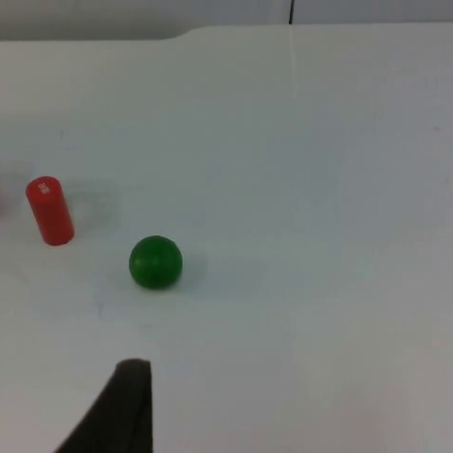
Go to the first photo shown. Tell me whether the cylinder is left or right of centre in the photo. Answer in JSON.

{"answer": "left"}

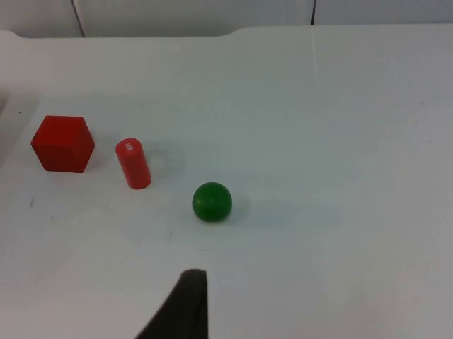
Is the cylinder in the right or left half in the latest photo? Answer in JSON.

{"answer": "left"}

